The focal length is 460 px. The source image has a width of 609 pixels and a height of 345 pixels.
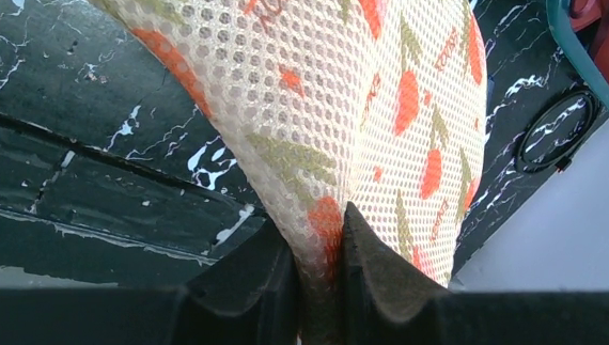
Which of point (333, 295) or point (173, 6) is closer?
point (173, 6)

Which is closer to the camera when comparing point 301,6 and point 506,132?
point 301,6

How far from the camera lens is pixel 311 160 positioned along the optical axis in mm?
100

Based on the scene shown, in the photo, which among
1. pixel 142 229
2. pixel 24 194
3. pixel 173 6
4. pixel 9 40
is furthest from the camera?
pixel 142 229

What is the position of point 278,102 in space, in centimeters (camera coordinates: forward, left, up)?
(9.5, 0.5, 1.5)

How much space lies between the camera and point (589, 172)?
706 mm

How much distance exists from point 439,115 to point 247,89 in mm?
111

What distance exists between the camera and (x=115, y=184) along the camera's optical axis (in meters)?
0.373

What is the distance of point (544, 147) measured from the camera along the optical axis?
2.071 ft

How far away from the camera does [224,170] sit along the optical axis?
0.409 m

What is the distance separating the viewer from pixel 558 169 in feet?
2.237

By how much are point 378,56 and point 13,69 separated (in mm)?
255

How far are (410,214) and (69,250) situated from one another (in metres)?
0.318

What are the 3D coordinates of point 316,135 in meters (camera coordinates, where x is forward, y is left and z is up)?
(0.100, -0.003, 0.008)

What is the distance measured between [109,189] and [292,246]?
1.011 ft

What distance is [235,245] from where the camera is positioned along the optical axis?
1.568ft

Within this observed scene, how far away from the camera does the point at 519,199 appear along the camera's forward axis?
69.7 cm

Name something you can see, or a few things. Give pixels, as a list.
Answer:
- mesh [330, 53]
